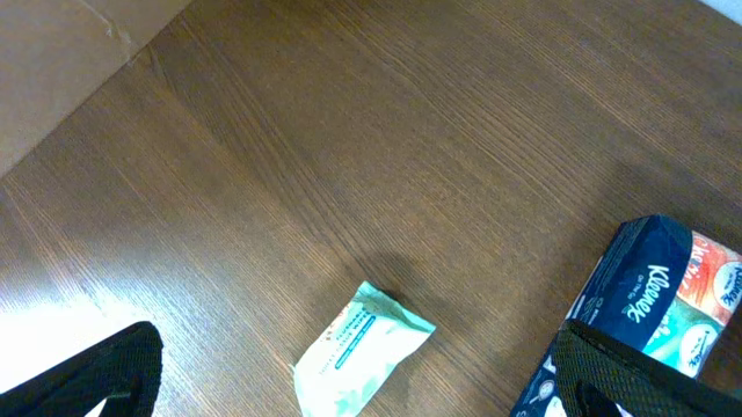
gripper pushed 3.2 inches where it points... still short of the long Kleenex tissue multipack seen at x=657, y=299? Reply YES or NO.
YES
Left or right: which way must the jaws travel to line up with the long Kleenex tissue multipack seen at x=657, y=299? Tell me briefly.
The long Kleenex tissue multipack seen at x=657, y=299 is positioned to the gripper's right.
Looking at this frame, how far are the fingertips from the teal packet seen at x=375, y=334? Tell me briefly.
Measured from the fingertips, the teal packet seen at x=375, y=334 is 8.0 inches away.
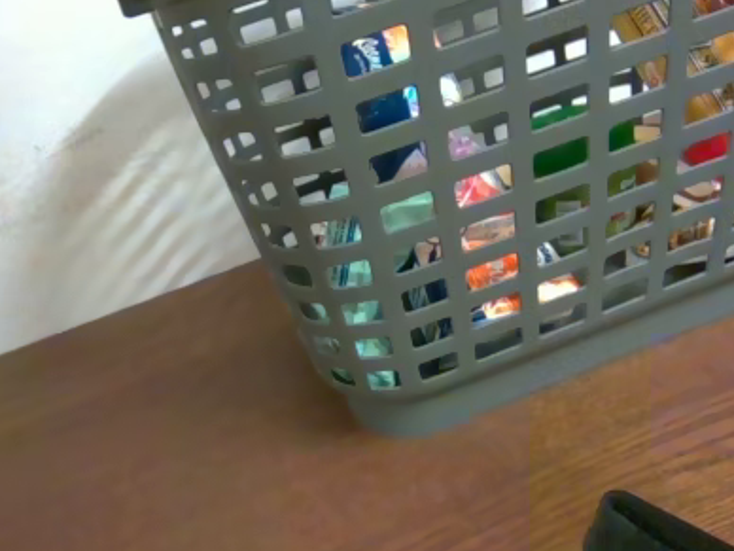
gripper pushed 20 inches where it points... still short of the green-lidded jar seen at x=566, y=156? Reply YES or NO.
NO
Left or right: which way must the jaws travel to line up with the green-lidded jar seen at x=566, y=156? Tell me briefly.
The green-lidded jar seen at x=566, y=156 is positioned to the gripper's right.
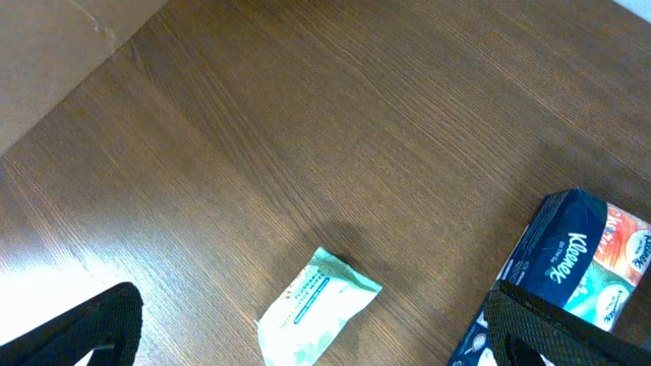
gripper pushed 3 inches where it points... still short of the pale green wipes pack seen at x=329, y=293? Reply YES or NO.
YES
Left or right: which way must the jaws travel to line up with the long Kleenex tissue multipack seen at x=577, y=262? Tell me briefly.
The long Kleenex tissue multipack seen at x=577, y=262 is positioned to the gripper's right.
